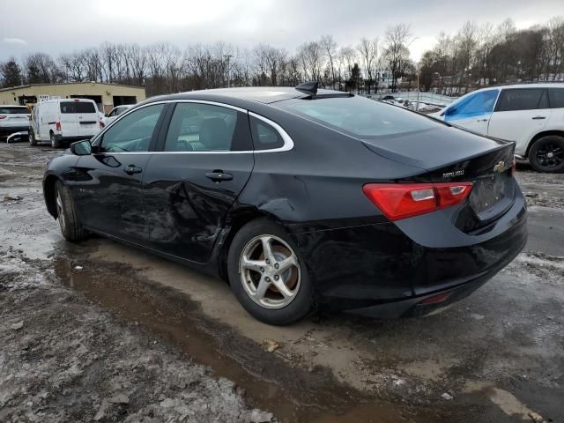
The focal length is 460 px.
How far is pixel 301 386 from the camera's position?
8.06ft

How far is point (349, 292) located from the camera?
8.44 feet

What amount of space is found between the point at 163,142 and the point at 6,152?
16252 mm

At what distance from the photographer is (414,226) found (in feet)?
7.70

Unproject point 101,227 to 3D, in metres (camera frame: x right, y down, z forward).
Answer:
(-1.74, 0.16, 4.41)

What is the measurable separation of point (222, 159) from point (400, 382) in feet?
5.94

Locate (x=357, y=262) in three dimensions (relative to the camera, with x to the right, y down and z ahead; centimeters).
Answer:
(41, 28, 250)

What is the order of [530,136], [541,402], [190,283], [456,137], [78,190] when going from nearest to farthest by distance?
[541,402], [456,137], [190,283], [78,190], [530,136]

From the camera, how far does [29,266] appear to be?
14.3 ft

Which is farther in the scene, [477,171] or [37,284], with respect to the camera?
[37,284]

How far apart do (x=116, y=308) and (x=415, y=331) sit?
2158mm

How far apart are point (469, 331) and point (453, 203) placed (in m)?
1.05

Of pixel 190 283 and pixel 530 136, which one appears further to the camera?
pixel 530 136

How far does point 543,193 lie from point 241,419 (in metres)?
6.48

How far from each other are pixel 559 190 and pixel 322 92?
5.36 metres

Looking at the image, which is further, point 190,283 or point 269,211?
point 190,283

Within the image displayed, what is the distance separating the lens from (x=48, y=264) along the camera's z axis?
4.39m

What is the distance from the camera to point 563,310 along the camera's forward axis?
10.5 ft

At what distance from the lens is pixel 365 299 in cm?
254

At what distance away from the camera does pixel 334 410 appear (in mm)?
2277

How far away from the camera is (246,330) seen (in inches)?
120

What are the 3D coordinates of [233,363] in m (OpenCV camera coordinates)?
(-0.28, 0.89, 2.68)

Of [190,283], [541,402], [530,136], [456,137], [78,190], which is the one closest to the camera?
[541,402]
